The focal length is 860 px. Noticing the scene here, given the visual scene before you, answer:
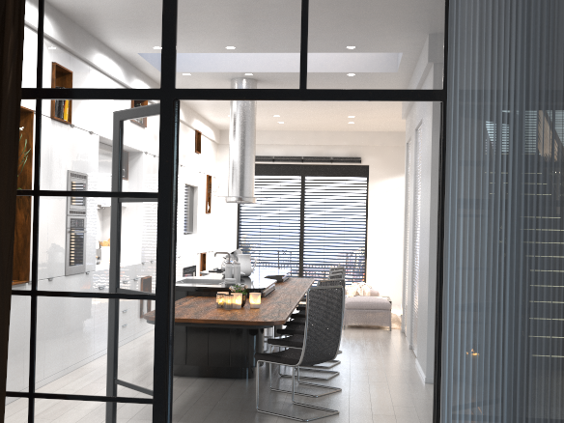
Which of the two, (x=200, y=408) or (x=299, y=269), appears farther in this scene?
(x=299, y=269)

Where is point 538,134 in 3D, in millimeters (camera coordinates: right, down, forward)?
(1148, -344, 3902)

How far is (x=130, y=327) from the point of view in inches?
169

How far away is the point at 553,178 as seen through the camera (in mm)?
3869

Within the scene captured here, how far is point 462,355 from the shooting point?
3902 millimetres

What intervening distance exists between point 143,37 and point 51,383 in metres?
1.82

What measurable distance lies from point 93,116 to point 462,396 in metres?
2.25

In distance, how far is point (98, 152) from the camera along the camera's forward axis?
432 centimetres

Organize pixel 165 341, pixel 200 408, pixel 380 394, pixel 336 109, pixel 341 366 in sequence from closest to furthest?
pixel 165 341, pixel 200 408, pixel 380 394, pixel 341 366, pixel 336 109

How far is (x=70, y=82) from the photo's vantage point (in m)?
4.34

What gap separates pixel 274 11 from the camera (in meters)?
4.26

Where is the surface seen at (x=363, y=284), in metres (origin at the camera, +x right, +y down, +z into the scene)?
(1.41, 1.26, 14.89)

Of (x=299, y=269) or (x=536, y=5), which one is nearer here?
(x=536, y=5)

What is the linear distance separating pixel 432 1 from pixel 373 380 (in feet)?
16.2

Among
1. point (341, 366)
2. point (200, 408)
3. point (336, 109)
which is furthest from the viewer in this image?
point (336, 109)

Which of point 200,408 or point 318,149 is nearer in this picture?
point 200,408

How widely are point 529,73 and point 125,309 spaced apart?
224cm

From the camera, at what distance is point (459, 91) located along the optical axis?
394cm

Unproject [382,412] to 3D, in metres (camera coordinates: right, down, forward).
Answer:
(0.80, 1.61, 6.87)

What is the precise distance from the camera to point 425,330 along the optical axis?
848 cm

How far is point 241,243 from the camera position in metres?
17.1

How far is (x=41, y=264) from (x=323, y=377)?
4609 mm

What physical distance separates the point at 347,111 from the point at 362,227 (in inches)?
143
